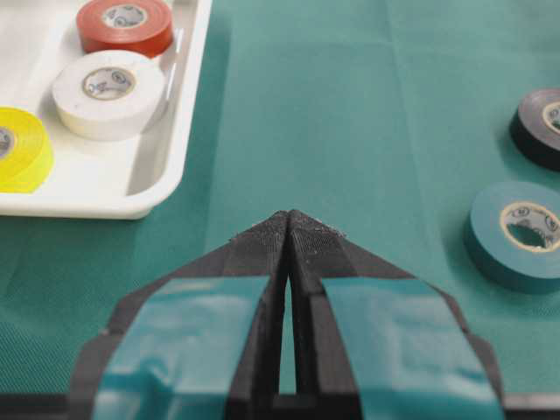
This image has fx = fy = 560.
What depth would a depth sensor at the camera report for the spot at 512,325?
Answer:
11.8 in
Looking at this photo, what's the depth of the spot at 67,34?
Answer:
17.5 in
The spot at 187,114 closer than the spot at 320,305? True or false?
Answer:
False
What's the distance between the spot at 187,114 and the spot at 512,325?
Answer:
8.7 in
How far off is the spot at 320,305 from the spot at 405,194?
Answer:
11.1 in
Give me the range from the camera to the spot at 405,194.
Answer:
14.1 in
I need to know: is the spot at 524,385 nearer the camera than the spot at 159,170 is? True or false?
Answer:
True
